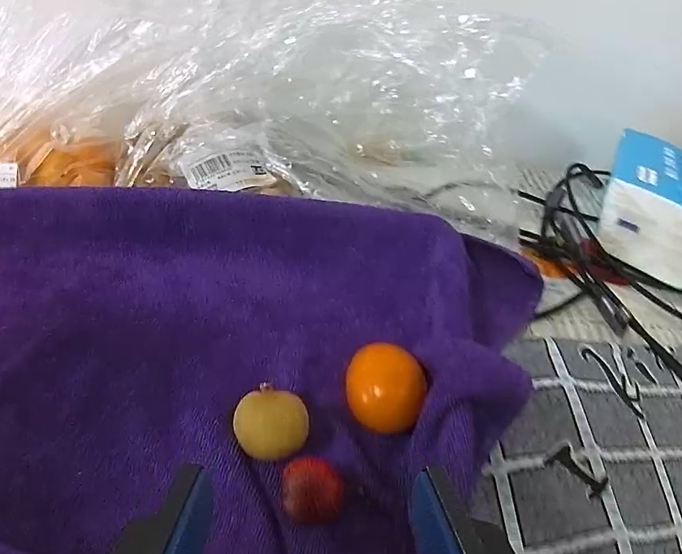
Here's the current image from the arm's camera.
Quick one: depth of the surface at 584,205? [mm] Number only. 358
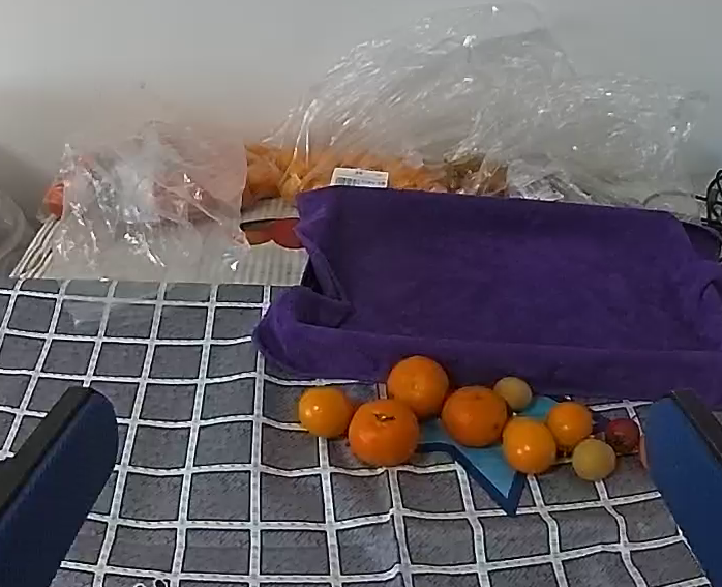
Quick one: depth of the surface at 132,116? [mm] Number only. 669
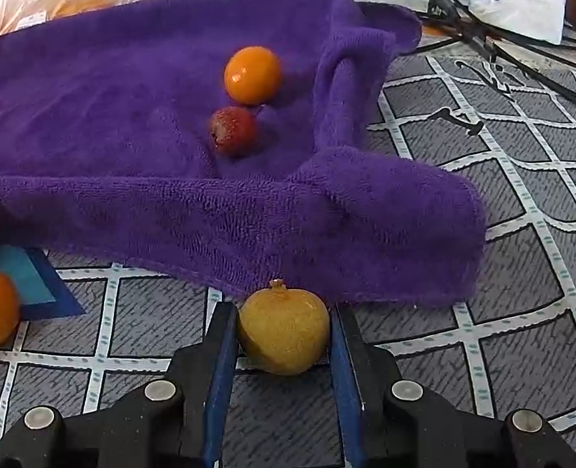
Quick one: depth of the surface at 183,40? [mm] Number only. 267
